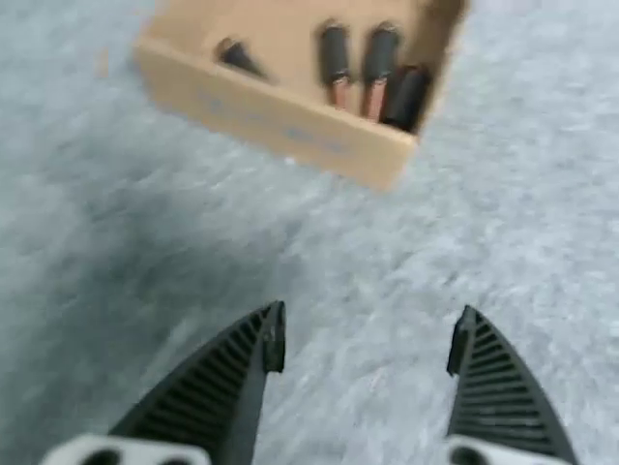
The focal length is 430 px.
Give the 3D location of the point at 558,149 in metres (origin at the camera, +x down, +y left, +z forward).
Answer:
(-0.052, -0.148, 0.272)

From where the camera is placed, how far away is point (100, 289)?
0.22 m

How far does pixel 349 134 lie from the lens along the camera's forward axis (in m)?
0.21

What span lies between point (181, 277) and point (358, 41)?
0.637 feet

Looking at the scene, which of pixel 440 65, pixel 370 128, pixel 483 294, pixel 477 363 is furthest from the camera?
pixel 440 65

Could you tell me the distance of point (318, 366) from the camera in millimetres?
207

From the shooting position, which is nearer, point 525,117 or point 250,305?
point 250,305

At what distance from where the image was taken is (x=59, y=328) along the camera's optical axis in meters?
0.21

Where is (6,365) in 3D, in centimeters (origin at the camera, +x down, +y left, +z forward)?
(6.0, 14.3, 19.8)

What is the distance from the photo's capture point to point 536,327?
0.732ft

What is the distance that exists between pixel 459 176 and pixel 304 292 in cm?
11.7

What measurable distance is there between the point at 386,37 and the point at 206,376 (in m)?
0.24

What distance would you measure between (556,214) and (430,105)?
10.3 cm

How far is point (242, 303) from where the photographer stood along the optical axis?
218 millimetres

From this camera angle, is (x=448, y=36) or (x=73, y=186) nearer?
(x=73, y=186)

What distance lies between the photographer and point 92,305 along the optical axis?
0.697ft

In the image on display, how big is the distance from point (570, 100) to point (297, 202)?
19.7 centimetres

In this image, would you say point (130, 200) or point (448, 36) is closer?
point (130, 200)

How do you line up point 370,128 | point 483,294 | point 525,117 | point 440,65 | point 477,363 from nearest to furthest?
point 477,363 → point 370,128 → point 483,294 → point 440,65 → point 525,117

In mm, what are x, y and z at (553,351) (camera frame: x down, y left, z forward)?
(59, -116, 219)

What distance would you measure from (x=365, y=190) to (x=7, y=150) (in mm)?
203

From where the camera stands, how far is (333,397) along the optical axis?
202mm

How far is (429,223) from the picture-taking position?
0.24 meters
